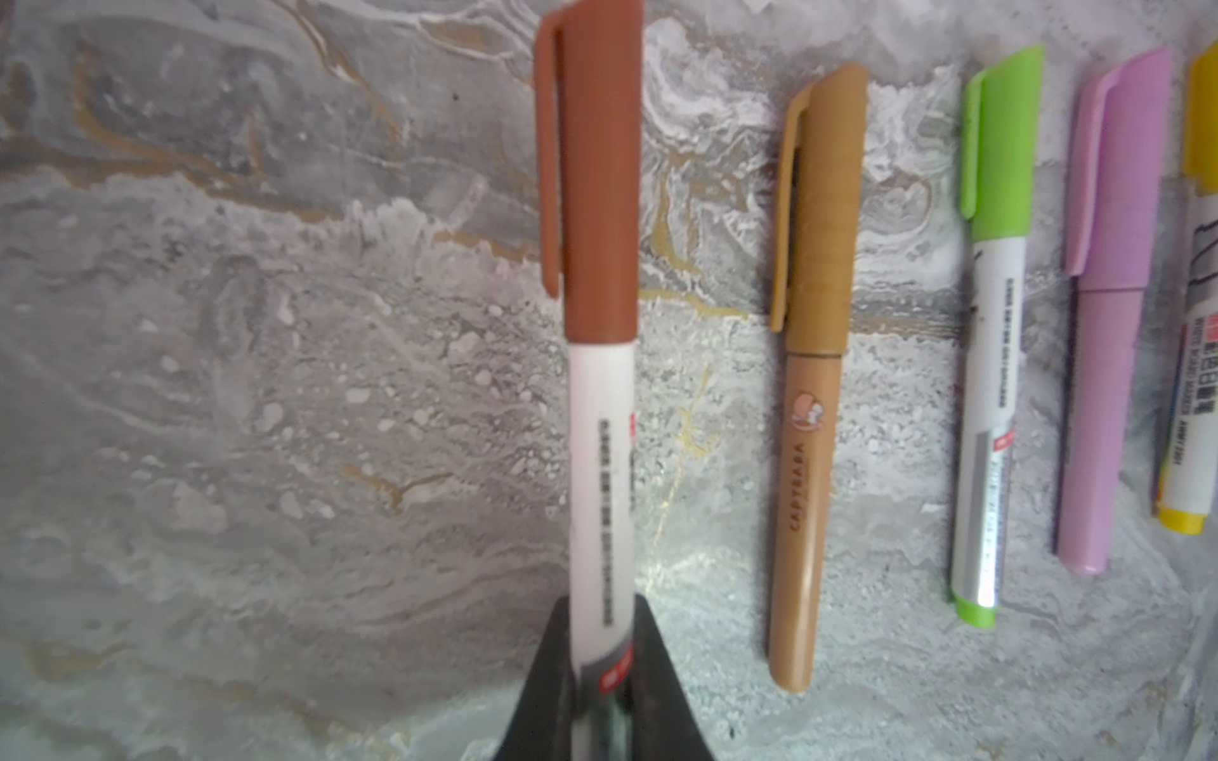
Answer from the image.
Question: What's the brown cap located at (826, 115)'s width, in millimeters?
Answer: 18 mm

